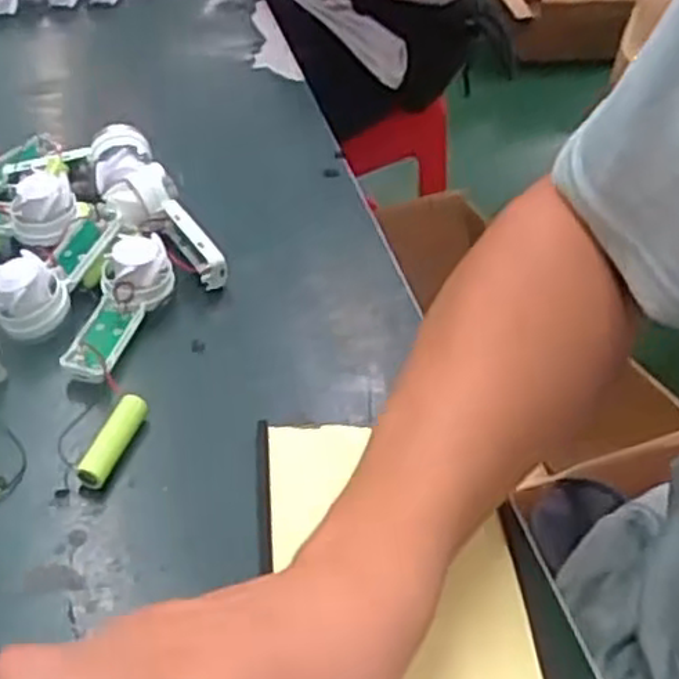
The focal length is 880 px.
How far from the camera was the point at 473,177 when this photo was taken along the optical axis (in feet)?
6.67

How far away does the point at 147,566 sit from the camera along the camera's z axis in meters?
0.37

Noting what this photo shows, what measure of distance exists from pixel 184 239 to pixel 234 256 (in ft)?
0.10

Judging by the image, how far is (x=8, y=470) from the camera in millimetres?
389

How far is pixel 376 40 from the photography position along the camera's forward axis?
1008 millimetres

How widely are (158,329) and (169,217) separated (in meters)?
0.07

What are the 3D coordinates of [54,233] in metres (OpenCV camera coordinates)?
(-0.162, -0.060, 0.476)

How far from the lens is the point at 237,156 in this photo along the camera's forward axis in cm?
59.5

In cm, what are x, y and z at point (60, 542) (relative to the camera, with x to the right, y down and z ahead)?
(-12.4, 9.1, 36.9)

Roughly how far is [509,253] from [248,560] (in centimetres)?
17.5

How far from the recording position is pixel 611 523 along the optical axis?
51.3 cm

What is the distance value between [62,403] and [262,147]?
254 millimetres

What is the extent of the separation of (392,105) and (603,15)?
1128 mm

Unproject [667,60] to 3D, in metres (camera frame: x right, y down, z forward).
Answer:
(0.108, -0.096, 0.341)

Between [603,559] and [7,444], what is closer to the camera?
[7,444]

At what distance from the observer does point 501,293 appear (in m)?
0.39

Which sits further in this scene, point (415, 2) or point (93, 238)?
point (415, 2)

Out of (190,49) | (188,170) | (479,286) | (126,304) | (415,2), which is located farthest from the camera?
(415,2)

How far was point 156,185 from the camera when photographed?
0.50 m

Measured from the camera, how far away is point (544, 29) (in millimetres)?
1990

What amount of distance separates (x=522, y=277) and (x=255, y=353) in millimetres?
143

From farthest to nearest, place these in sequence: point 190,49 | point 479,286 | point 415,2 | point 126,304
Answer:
point 415,2 > point 190,49 > point 126,304 > point 479,286
